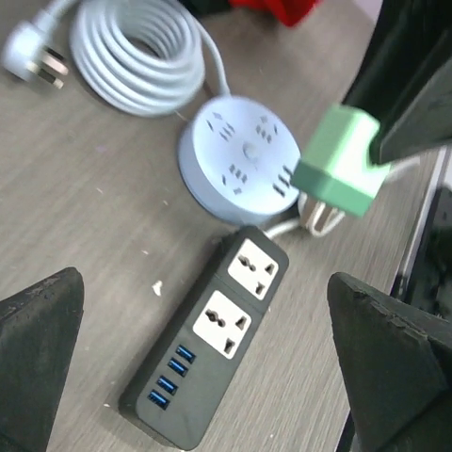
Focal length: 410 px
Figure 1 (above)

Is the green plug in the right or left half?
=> right
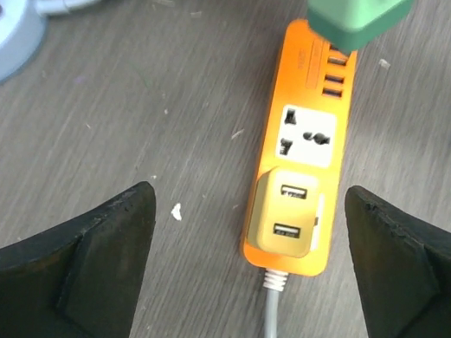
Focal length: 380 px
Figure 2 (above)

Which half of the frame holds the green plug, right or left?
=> right
